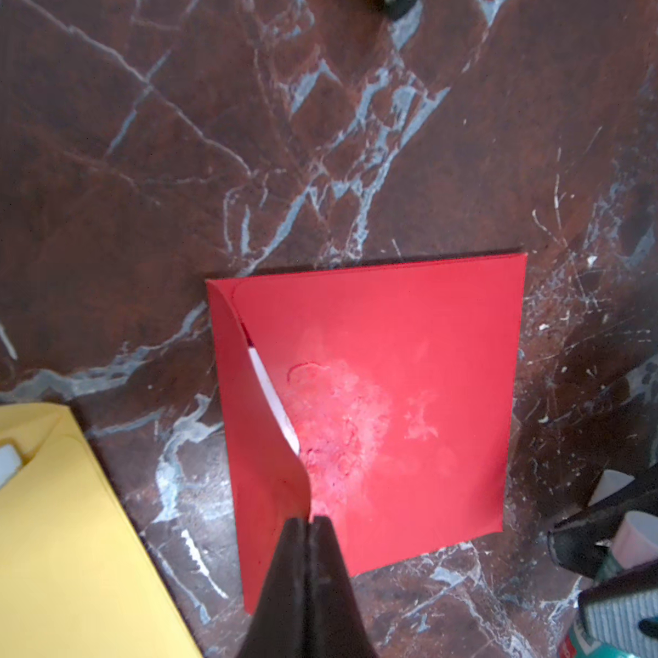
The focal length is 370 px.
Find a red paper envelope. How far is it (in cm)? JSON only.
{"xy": [389, 346], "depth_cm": 12.4}
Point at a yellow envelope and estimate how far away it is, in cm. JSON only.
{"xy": [41, 581], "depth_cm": 11.1}
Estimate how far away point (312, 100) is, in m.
0.10
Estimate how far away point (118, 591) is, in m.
0.12
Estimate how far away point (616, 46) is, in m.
0.13
